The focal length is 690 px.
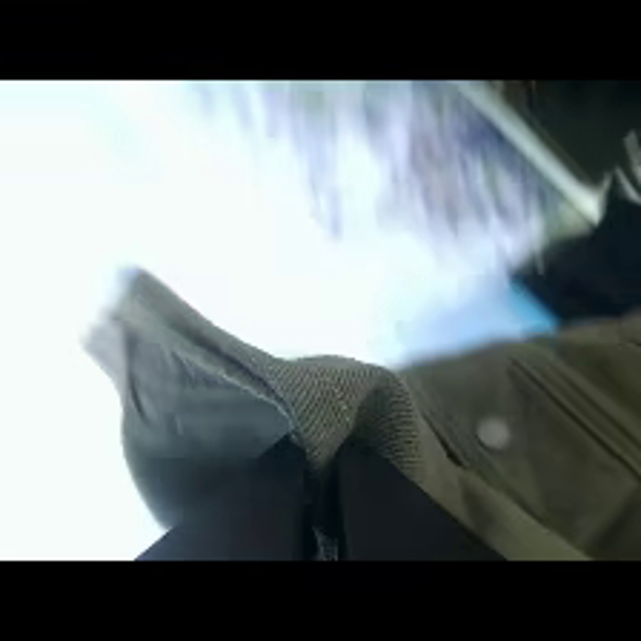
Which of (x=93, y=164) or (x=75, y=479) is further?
(x=93, y=164)

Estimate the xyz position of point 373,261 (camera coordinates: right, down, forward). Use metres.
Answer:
(0.079, -0.074, 0.728)

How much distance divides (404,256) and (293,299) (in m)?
0.154

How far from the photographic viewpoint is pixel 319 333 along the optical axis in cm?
64.8

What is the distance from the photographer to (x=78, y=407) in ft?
1.738

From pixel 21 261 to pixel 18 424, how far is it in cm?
16.2

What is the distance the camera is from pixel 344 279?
2.303 ft

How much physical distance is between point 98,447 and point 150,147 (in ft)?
1.170

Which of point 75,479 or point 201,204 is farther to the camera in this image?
point 201,204

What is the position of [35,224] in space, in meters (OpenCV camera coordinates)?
(-0.240, -0.098, 0.627)

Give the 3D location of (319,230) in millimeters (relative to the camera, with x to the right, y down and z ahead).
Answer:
(22, -108, 735)

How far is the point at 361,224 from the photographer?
757 millimetres

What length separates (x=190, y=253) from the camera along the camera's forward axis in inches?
26.07

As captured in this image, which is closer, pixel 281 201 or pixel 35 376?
pixel 35 376

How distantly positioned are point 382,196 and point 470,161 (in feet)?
0.539

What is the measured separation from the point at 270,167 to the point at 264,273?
6.28 inches

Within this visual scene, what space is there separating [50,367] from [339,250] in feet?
1.052

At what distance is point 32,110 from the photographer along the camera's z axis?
27.89 inches

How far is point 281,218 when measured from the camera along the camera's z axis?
72.8 centimetres

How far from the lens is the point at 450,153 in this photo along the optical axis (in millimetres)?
884

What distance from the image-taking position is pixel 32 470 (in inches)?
19.29
